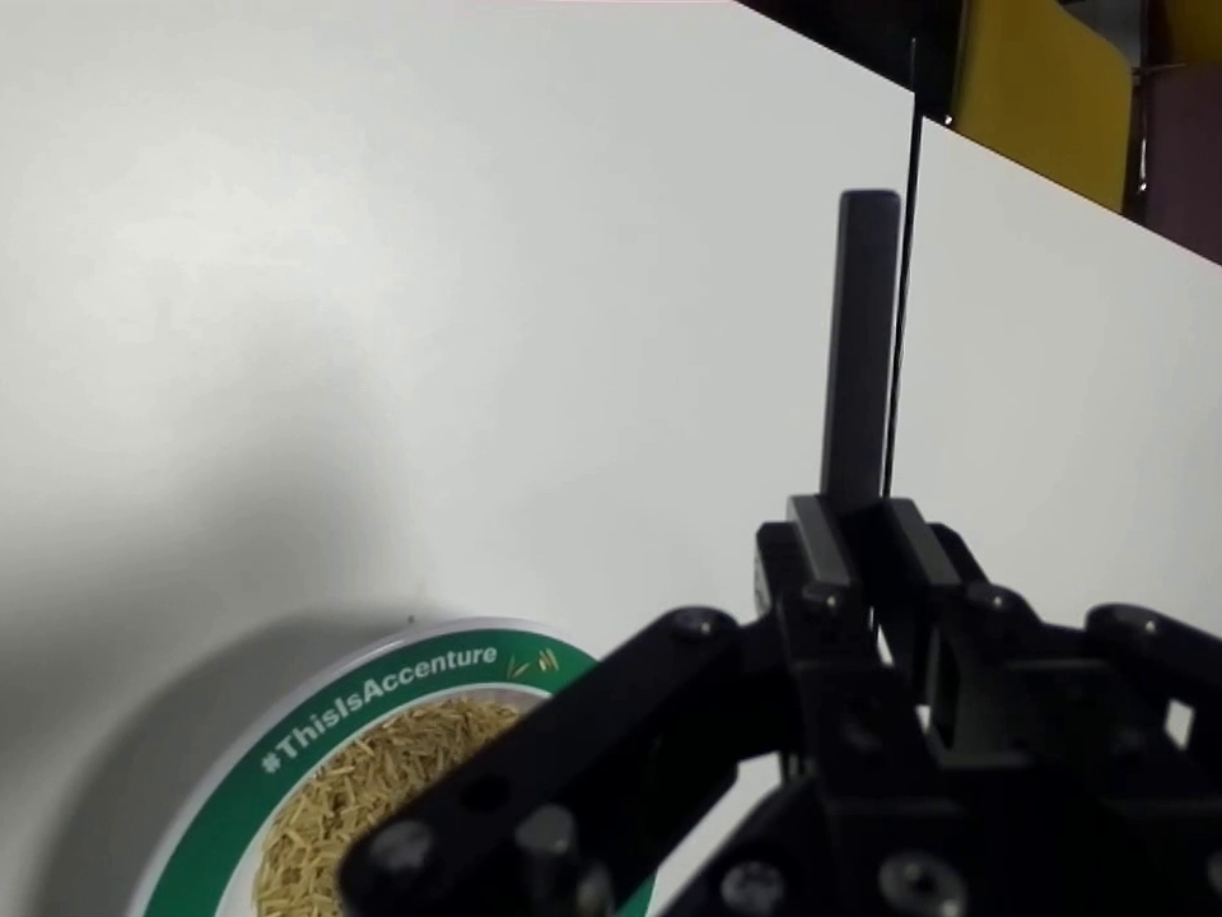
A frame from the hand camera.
Query: Tell me the actual length of the spoon. Answer in inches. Digits only.
Result: 2.2
Query: Set the gripper width for the spoon: how wide is it in inches? Digits only.
Result: 0.4
